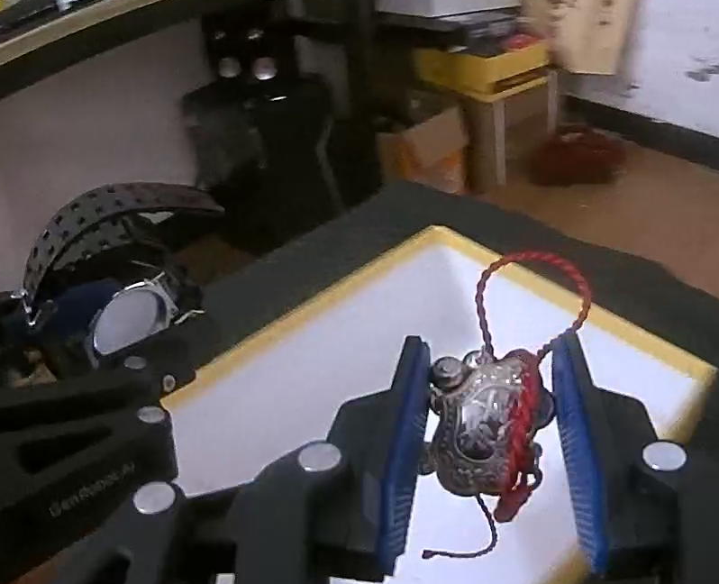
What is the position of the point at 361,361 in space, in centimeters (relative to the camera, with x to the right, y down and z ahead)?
(0.1, 5.7, 45.1)

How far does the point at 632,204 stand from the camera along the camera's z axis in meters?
1.33

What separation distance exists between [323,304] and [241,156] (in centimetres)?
86.5

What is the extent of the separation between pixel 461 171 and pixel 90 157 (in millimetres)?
958

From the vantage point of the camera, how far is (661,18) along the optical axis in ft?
4.12

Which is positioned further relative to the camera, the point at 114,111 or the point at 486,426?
the point at 114,111

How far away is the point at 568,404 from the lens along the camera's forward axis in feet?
0.32

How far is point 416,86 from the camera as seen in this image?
4.696 ft

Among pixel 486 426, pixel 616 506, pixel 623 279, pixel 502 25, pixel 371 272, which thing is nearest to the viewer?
pixel 616 506

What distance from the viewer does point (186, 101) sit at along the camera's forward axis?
4.061 ft

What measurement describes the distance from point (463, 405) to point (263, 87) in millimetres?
1089

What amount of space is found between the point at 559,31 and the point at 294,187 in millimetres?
887

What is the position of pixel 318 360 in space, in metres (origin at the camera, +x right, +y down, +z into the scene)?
(-0.032, 0.053, 0.422)

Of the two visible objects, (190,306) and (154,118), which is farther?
(154,118)

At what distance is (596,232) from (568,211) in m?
0.12

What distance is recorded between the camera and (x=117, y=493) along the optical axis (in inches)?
4.54

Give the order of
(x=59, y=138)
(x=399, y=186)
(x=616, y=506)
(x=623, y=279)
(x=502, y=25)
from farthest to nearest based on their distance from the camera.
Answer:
(x=502, y=25) → (x=59, y=138) → (x=399, y=186) → (x=623, y=279) → (x=616, y=506)

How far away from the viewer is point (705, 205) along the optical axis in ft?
4.17

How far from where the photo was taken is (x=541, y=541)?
1.087 feet

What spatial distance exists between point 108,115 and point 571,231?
1.18 metres

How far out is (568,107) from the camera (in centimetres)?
167.7

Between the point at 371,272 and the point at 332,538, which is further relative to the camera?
the point at 371,272

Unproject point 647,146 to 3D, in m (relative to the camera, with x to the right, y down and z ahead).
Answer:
(0.900, -0.453, 1.527)
